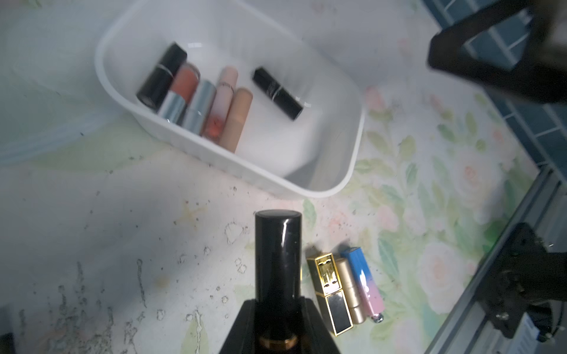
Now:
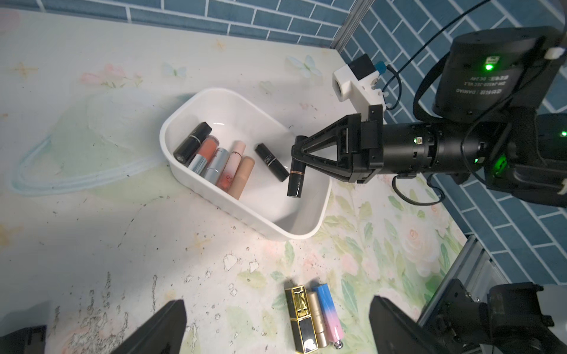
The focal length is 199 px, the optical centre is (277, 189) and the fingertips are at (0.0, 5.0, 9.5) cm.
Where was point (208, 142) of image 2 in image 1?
[184, 74]
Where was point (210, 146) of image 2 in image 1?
[187, 79]
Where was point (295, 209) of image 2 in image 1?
[313, 157]
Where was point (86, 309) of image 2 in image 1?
[58, 309]
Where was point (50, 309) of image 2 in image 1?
[13, 314]
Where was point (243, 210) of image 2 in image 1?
[241, 165]
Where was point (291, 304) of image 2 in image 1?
[315, 277]
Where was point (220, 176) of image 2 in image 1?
[205, 121]
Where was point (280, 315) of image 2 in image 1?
[303, 288]
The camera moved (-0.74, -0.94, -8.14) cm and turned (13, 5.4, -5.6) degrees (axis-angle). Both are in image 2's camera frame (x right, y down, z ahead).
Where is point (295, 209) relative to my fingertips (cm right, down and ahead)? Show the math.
In image 1: (313, 157)
Lens distortion: small
With the camera's turn undone = (313, 157) rotated by (-13, -5.4, 5.6) degrees = (294, 205)
Shift in y = 205 - 209 = -4 px, too small to triangulate
Depth ~ 35.1 cm
Right of the camera = (x - centre x) * depth / focal length = (295 - 277) * 35.1 / 199 = 3.2 cm
Down from the camera = (y - centre y) * depth / focal length = (209 - 189) * 35.1 / 199 = 3.5 cm
From the fingertips = (right, down, depth) - fingertips = (3.2, 3.5, 35.1) - (0.0, 5.0, 9.5) = (3.2, -1.5, 25.6) cm
If I closed now, would that point be between the fingertips? no
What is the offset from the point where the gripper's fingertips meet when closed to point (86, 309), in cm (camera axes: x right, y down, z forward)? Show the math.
In image 1: (58, 309)
Lens distortion: small
With the camera's turn undone = (58, 309) rotated by (-13, -5.4, 5.6) degrees = (-57, 373)
Shift in x = -57 - 86 = -143 px
Pixels from centre = -57 - 277 = -334 px
Depth = (focal length * move right - pixels from centre * move ahead) / shift = (199 * (-0.74) - (-334) * (-8.14)) / (-143) = (-147.26 - 2718.76) / (-143) = -2866.02 / (-143) = 20.0 cm
Right of the camera ~ -19.3 cm
Down from the camera ~ 11.3 cm
From the fingertips = (right, down, depth) - fingertips = (-19.3, 11.3, 20.0) - (0.0, 5.0, 9.5) = (-19.3, 6.3, 10.5) cm
If I closed now, would that point be between the fingertips? no
